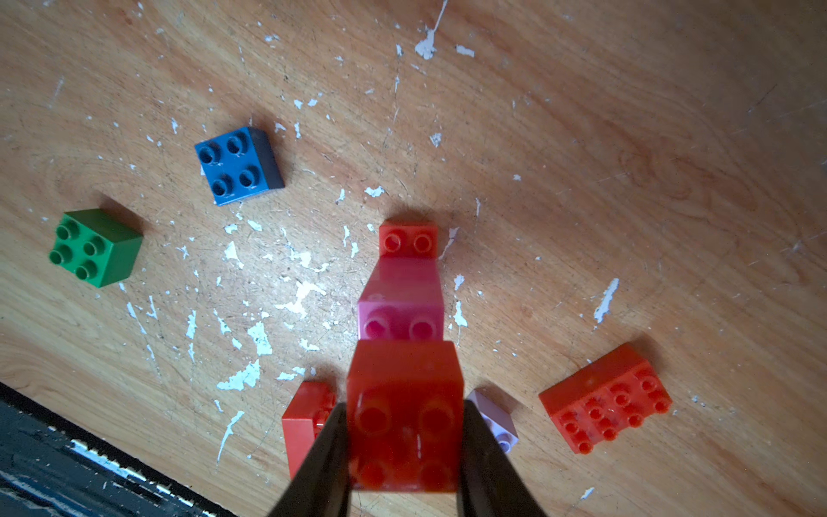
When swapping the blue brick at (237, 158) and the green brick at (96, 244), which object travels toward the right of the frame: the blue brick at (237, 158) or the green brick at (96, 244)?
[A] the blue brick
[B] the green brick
B
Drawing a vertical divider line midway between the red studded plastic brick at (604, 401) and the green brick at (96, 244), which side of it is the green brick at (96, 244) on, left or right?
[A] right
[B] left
B
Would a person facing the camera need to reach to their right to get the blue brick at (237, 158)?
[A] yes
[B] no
A
